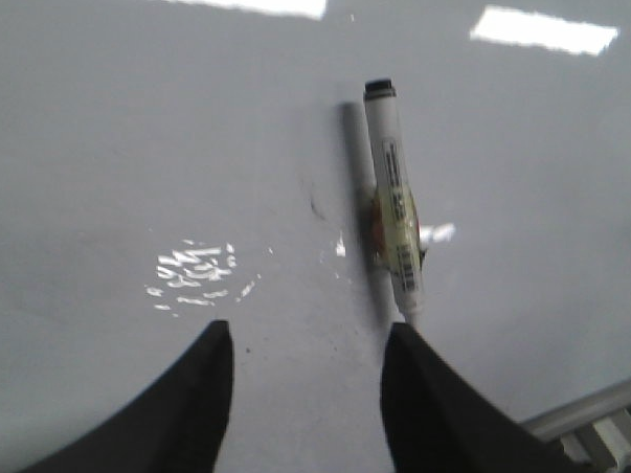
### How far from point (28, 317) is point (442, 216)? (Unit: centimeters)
Roughly 20.1 cm.

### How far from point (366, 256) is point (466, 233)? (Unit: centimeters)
Roughly 6.9 cm.

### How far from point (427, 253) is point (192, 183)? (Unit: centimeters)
Roughly 13.4 cm.

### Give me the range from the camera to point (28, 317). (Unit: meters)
0.184 m from the camera.

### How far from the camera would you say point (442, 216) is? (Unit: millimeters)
Looks like 283 mm.

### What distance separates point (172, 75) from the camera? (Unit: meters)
Around 0.204 m.

